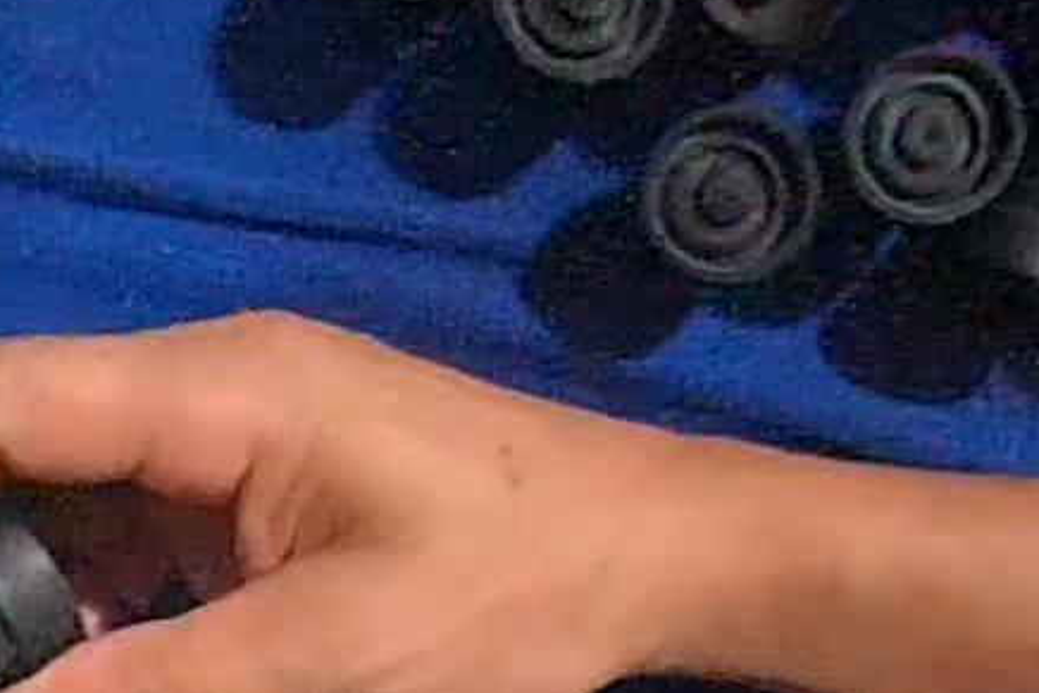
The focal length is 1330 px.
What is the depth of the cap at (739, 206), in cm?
27.7
